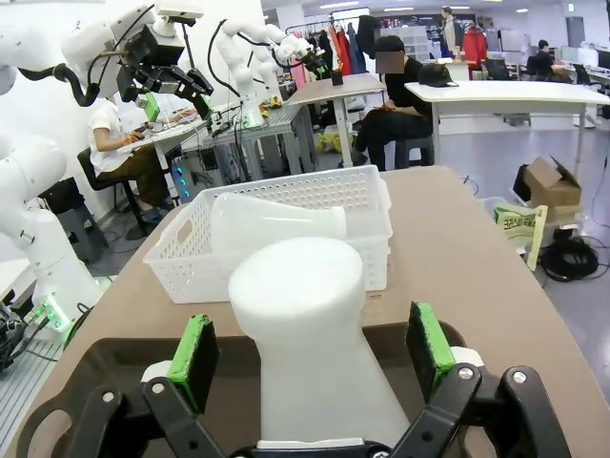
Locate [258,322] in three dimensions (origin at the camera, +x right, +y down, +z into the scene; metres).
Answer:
(-0.016, 0.028, 0.112)

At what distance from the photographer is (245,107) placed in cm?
204.3

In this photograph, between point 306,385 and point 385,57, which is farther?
point 385,57

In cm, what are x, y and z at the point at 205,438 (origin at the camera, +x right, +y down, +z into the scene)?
(-2.4, 4.8, 7.2)

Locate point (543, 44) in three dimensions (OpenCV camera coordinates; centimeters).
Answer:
(364.7, -297.1, 380.0)

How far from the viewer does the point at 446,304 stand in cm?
33.5

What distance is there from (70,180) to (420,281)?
2740mm

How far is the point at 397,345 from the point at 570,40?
595.9 cm

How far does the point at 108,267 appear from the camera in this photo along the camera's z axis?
2248mm

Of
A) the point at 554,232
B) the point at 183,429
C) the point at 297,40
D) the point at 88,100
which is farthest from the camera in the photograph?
the point at 297,40

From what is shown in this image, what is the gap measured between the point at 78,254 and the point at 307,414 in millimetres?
2834

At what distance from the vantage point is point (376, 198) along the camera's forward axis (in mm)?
517

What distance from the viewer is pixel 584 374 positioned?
21.2cm

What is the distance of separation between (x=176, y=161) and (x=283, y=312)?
2237mm

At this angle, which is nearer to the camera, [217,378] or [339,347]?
[339,347]

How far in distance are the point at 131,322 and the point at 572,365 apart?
49.8cm

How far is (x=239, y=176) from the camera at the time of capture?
7.566 feet

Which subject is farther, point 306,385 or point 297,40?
point 297,40

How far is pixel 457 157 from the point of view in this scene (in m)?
2.94

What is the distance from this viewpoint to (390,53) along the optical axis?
76.84 inches

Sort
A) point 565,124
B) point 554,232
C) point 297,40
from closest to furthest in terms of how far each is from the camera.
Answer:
point 554,232 → point 297,40 → point 565,124

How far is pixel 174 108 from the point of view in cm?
211.3

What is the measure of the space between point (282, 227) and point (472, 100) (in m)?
1.30
